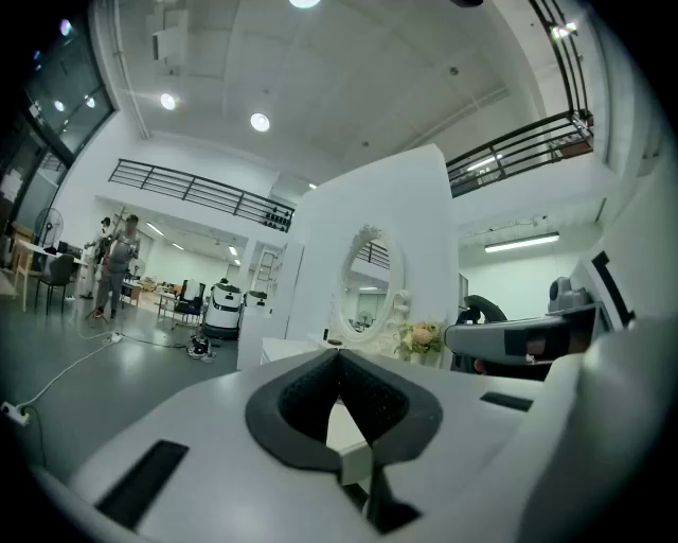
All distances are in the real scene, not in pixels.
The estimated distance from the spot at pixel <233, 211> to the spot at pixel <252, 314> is 328 centimetres.
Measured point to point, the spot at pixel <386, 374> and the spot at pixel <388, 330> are 67 centimetres apart.
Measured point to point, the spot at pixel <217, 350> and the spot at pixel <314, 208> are 297 centimetres apart.
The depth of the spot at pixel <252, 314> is 202 centimetres.
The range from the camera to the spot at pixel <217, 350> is 217 centimetres.
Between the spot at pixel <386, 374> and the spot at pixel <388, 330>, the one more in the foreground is the spot at pixel <386, 374>.
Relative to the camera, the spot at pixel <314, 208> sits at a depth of 268 centimetres.
